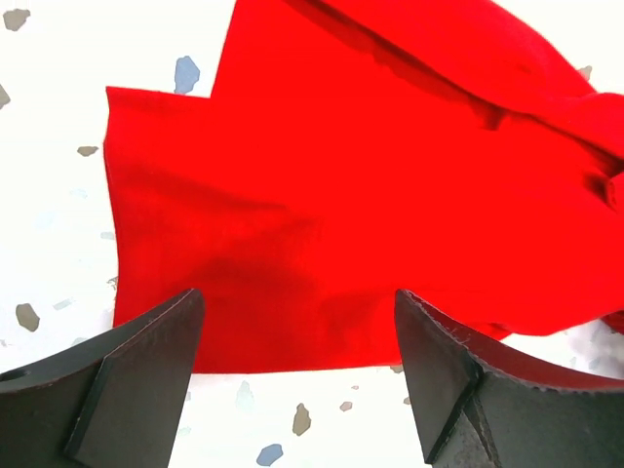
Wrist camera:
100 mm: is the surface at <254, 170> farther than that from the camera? Yes.
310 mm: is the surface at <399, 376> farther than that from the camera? No.
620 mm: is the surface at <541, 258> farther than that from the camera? No.
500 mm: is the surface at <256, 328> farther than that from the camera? No.
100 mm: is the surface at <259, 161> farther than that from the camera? Yes.
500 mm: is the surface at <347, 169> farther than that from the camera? No.
